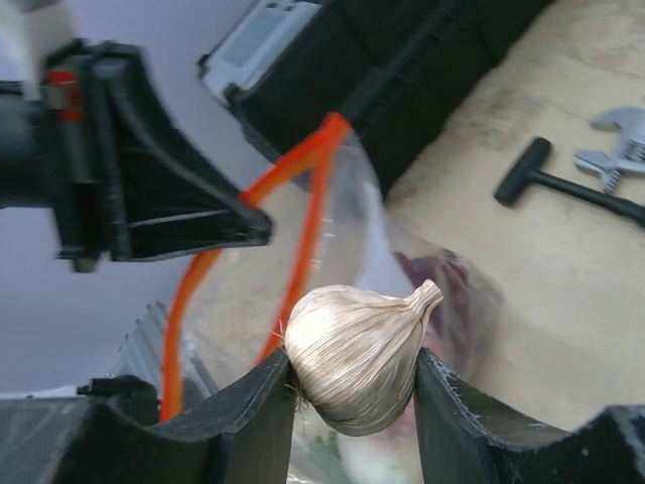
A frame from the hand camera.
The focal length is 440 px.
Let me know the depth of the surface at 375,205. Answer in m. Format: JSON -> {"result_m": 0.240}
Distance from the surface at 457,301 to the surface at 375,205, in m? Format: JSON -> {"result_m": 0.111}
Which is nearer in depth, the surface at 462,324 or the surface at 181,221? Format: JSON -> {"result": "surface at 181,221"}
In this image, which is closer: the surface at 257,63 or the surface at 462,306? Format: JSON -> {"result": "surface at 462,306"}
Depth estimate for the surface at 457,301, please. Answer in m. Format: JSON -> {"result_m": 0.304}
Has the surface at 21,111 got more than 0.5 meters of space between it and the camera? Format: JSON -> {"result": false}
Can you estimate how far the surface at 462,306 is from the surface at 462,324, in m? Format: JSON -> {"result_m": 0.014}
